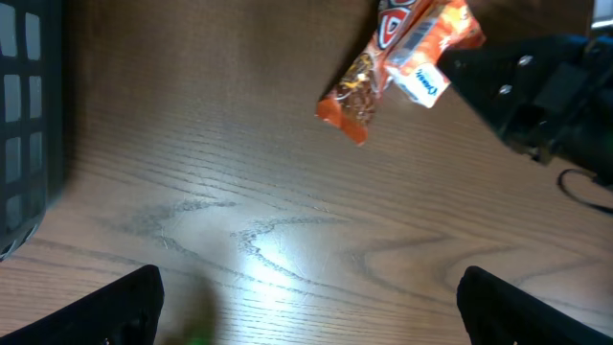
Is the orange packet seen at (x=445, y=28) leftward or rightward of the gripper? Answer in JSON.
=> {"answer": "right"}
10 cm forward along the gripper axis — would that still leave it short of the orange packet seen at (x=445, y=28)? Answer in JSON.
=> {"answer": true}
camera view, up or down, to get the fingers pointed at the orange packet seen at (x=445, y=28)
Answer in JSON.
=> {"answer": "up"}
